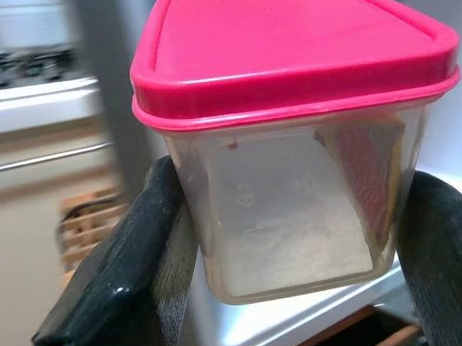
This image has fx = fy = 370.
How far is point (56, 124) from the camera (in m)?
0.530
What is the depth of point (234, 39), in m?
0.081
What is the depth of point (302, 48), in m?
0.069
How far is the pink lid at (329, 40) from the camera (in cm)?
7.6
